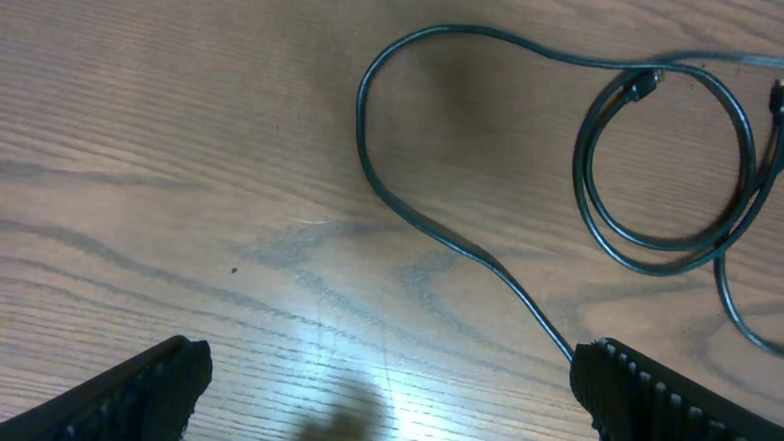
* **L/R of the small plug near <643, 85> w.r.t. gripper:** right
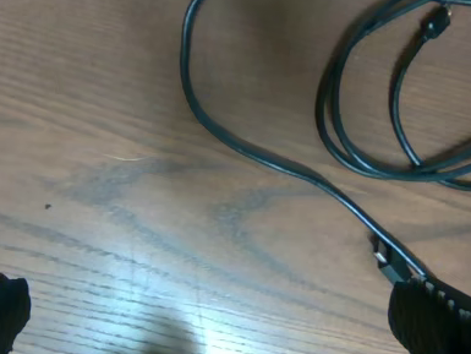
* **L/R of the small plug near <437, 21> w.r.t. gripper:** right
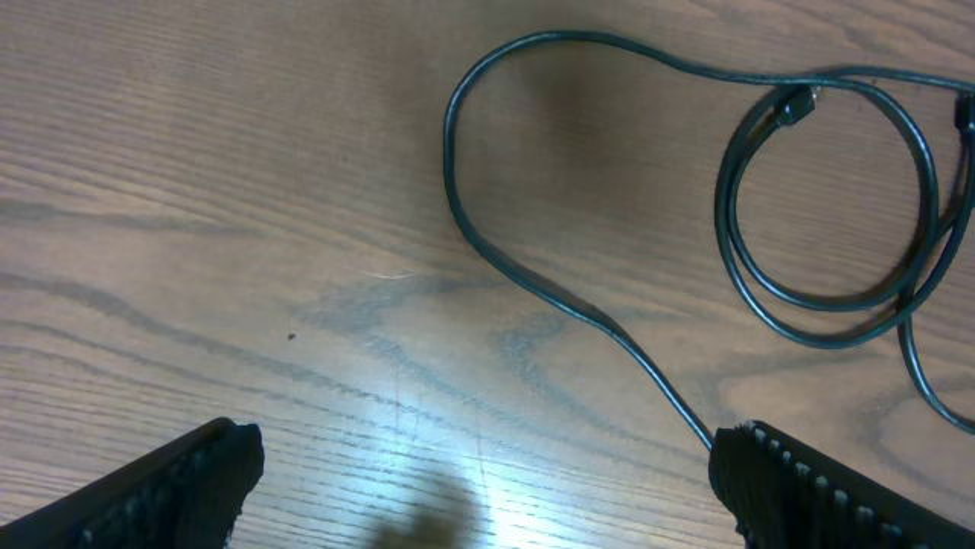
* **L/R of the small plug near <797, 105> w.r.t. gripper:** right
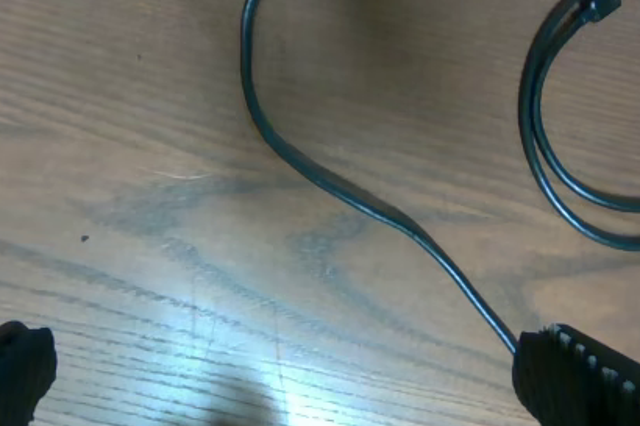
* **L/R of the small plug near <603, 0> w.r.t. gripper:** right
